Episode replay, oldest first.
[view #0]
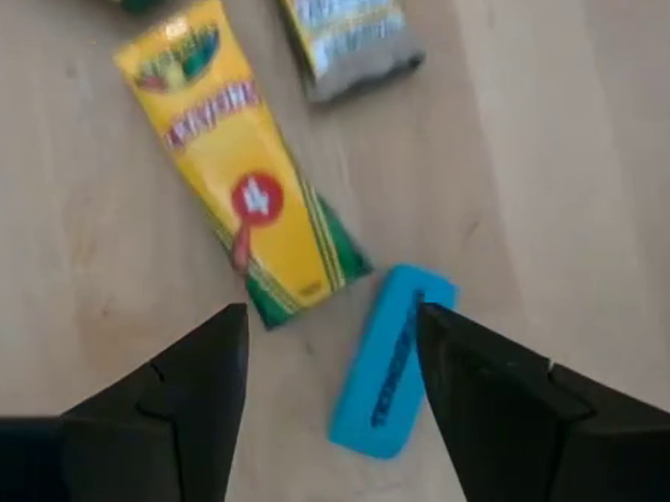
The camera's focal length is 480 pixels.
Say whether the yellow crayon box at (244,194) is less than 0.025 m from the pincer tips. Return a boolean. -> False
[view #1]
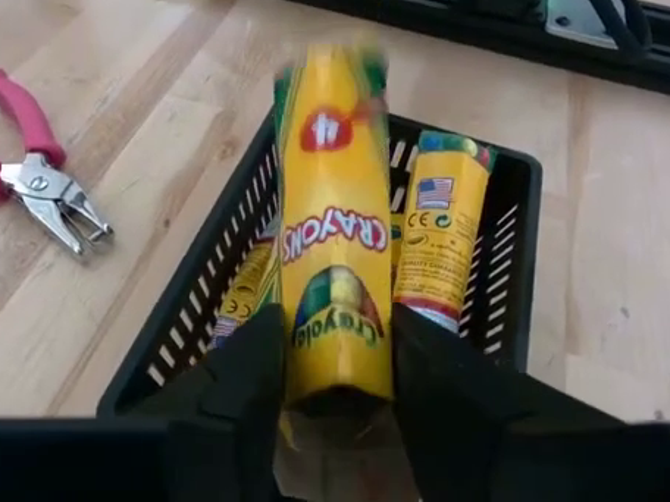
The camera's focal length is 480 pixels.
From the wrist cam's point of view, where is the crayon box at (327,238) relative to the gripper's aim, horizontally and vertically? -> 0.002 m to the left; 0.020 m up.
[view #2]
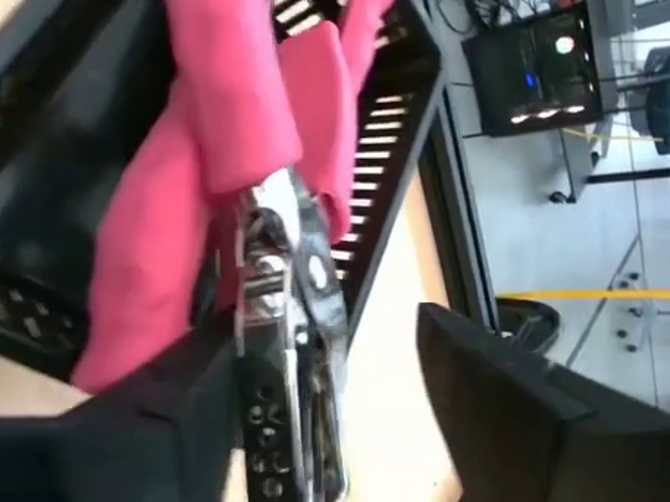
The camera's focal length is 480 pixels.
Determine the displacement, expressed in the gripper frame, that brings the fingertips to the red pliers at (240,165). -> 0.019 m to the left; 0.037 m up; 0.005 m back.
